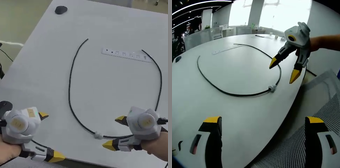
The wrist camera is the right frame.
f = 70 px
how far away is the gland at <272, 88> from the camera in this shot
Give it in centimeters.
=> Roughly 26.6 cm from the viewpoint.
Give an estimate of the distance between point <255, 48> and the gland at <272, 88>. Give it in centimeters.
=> I get 47.7 cm.
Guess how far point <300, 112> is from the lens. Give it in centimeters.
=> The camera is 21.7 cm from point <300, 112>.
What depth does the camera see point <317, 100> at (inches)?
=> Close to 7.9 in.
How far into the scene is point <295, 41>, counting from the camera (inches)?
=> Roughly 7.0 in from the viewpoint.
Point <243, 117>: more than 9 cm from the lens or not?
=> Yes.
